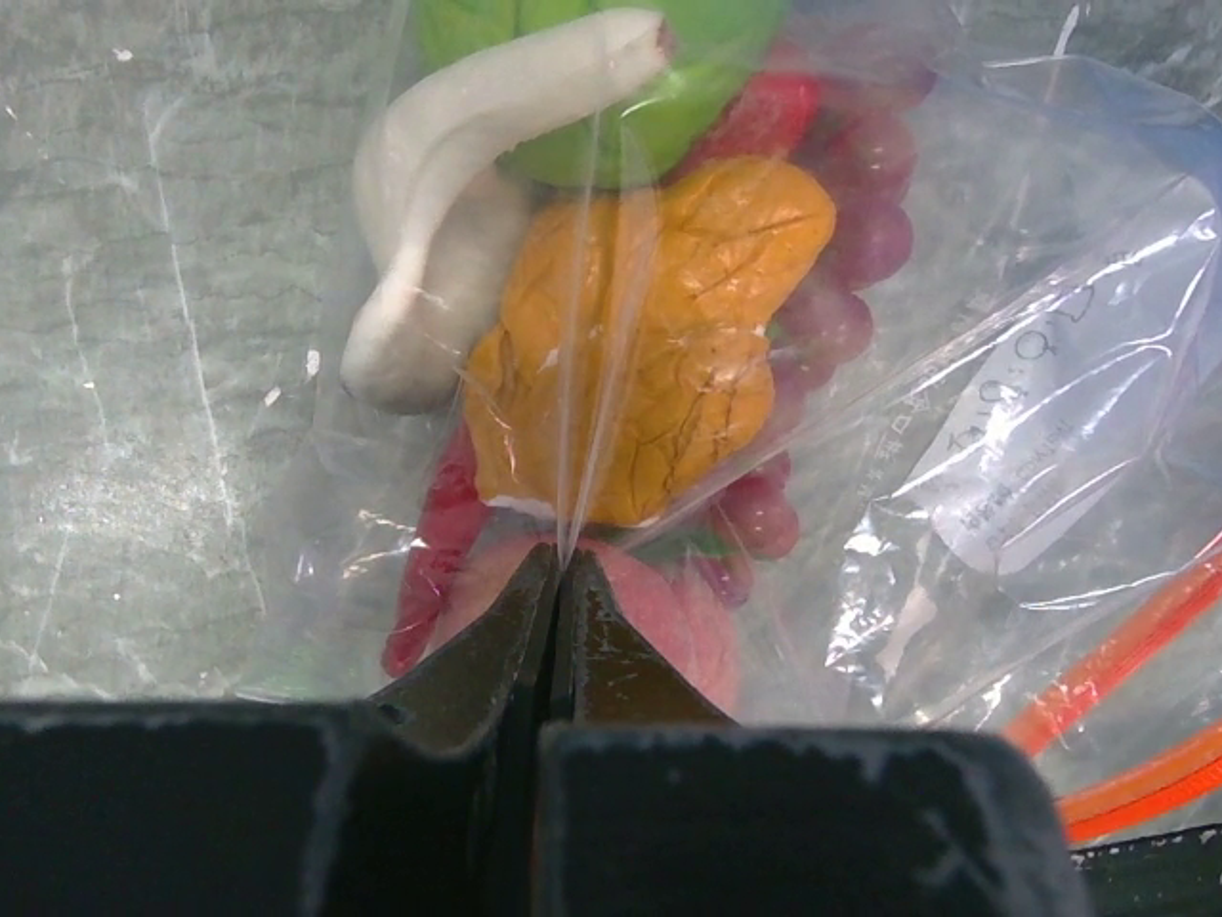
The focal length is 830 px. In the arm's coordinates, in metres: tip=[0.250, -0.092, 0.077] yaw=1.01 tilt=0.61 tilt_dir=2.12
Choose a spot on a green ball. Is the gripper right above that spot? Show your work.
Green ball: pixel (623, 148)
Going straight down, the gripper lands at: (538, 510)
Gap right in the picture: about 0.019 m
Gap up in the picture: about 0.071 m
Picture right, in the arm's axes = (cos(yaw), sin(yaw)) = (cos(1.01), sin(1.01)) = (0.532, 0.847)
Picture up, in the arm's axes = (-sin(yaw), cos(yaw)) = (-0.847, 0.532)
Move = gap right * picture right + gap up * picture up = 0.019 * (0.532, 0.847) + 0.071 * (-0.847, 0.532) = (-0.050, 0.054) m
Target = tip + move = (0.250, -0.092) + (-0.050, 0.054) = (0.200, -0.038) m
Distance to move = sqrt((-0.050)^2 + 0.054^2) = 0.074 m
Lined up (within 0.02 m)? 0.074 >= 0.02, so no
